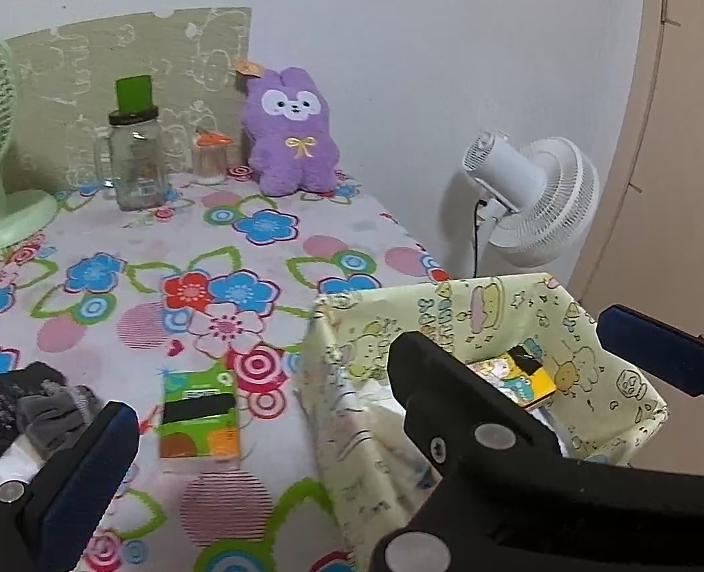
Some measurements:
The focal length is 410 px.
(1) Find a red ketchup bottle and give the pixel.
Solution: Not in frame
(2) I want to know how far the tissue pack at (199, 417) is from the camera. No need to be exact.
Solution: 241 mm
